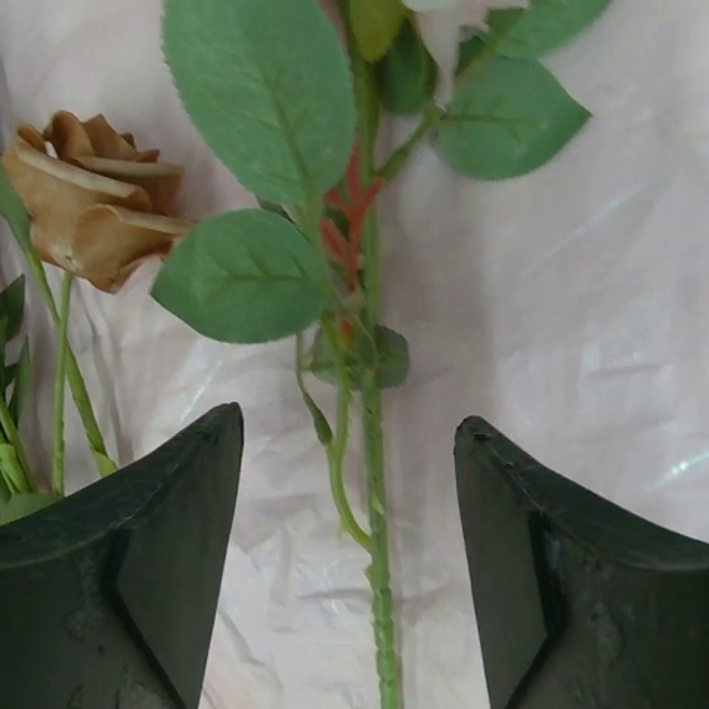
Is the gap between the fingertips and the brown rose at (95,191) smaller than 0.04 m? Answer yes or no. no
